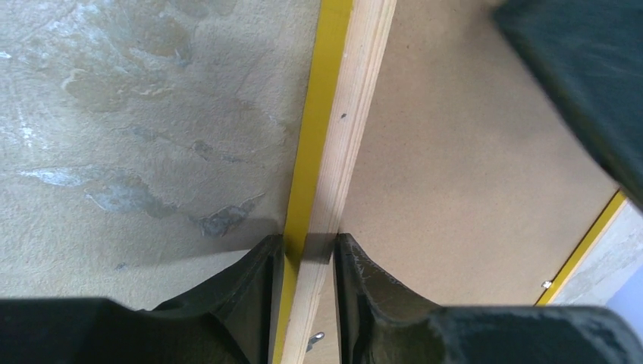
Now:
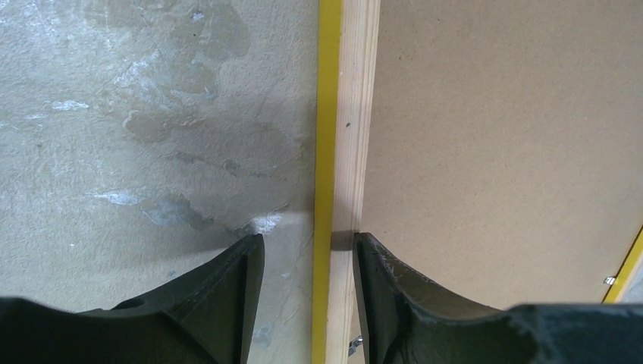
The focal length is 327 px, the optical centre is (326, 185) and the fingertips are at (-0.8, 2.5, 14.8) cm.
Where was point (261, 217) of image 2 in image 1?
[233, 206]
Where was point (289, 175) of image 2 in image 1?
[268, 162]
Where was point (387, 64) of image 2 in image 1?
[393, 51]
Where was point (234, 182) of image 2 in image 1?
[204, 166]
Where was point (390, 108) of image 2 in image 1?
[387, 102]
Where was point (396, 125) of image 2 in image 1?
[390, 121]
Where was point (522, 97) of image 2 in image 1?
[516, 106]
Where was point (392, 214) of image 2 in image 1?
[370, 215]
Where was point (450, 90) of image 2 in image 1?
[451, 89]
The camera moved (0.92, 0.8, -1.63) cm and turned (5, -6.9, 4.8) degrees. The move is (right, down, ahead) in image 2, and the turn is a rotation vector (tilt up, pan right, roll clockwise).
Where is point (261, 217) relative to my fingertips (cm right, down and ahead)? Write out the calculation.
Match in image 1: (233, 206)
Lens distortion: small
Corrected for the turn = (233, 206) rotated by (-5, 6.9, -4.8) degrees = (277, 240)
Disparity in y = 240 - 217 = 23 px
Pixels from centre = 240 - 185 = 55 px
Depth = (focal length · move down - pixels from centre · move ahead) / disparity = (327 · 0.8 - 55 · (-1.63)) / 23 = (261.6 - (-89.65)) / 23 = 351.25 / 23 = 15.3 cm
Right of the camera = (x - centre x) · depth / focal length = (261 - 326) · 15.3 / 327 = -3.0 cm
Down from the camera = (y - centre y) · depth / focal length = (217 - 185) · 15.3 / 327 = 1.5 cm
Offset = (right, down, depth) - fingertips = (-3.0, 1.5, 15.3) - (-0.8, 2.5, 14.8) = (-2.2, -1.0, 0.5) cm
Would closing now pinch that exact spot? maybe
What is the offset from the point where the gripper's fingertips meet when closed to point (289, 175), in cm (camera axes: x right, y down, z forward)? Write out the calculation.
Match in image 1: (268, 162)
Lens distortion: small
Corrected for the turn = (268, 162) rotated by (-5, 6.9, -4.8) degrees = (308, 194)
Disparity in x = 308 - 289 = 19 px
Pixels from centre = 308 - 326 = -18 px
Depth = (focal length · move right - pixels from centre · move ahead) / disparity = (327 · 0.92 - (-18) · (-1.63)) / 19 = (300.84 - 29.34) / 19 = 271.5 / 19 = 14.3 cm
Right of the camera = (x - centre x) · depth / focal length = (289 - 326) · 14.3 / 327 = -1.6 cm
Down from the camera = (y - centre y) · depth / focal length = (175 - 185) · 14.3 / 327 = -0.4 cm
Offset = (right, down, depth) - fingertips = (-1.6, -0.4, 14.3) - (-0.8, 2.5, 14.8) = (-0.8, -2.9, -0.5) cm
Would closing now pinch that exact spot? no
